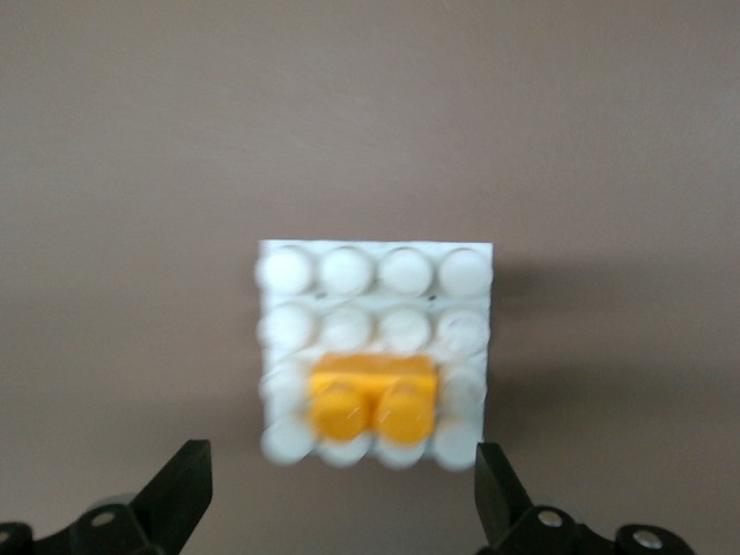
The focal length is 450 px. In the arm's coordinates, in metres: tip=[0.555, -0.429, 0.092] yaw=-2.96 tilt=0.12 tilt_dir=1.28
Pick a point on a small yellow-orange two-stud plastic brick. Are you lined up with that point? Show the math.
Small yellow-orange two-stud plastic brick: pixel (372, 397)
Going straight down, the gripper lands at: (357, 392)
Gap right in the image ≈ 0.007 m
Gap up in the image ≈ -0.005 m
Image right, in the arm's axes = (cos(yaw), sin(yaw)) = (cos(-2.96), sin(-2.96)) = (-0.984, -0.181)
Image up, in the arm's axes = (-sin(yaw), cos(yaw)) = (0.181, -0.984)
Move = gap right × image right + gap up × image up = 0.007 × (-0.984, -0.181) + (-0.005) × (0.181, -0.984) = (-0.008, 0.004) m
Target = tip + move = (0.555, -0.429) + (-0.008, 0.004) = (0.547, -0.425) m
Length of the move = √((-0.008)² + 0.004²) = 0.009 m
Lined up (within 0.02 m)? 0.009 < 0.02, so yes
